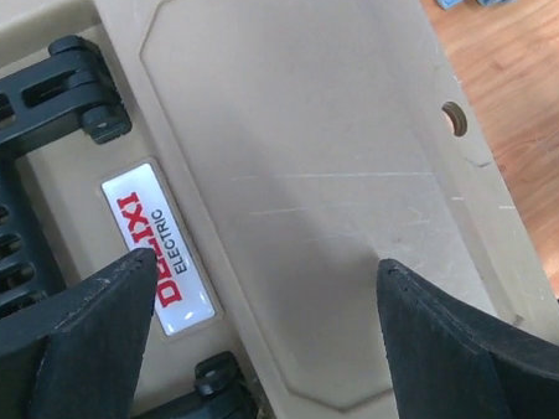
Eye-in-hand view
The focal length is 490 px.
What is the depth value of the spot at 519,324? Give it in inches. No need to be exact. Roughly 7 in.
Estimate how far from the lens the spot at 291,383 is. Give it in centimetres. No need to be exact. Approximately 15 cm.
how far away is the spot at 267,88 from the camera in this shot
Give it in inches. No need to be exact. The spot at 267,88 sits about 6 in away.
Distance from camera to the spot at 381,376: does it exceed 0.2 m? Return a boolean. false
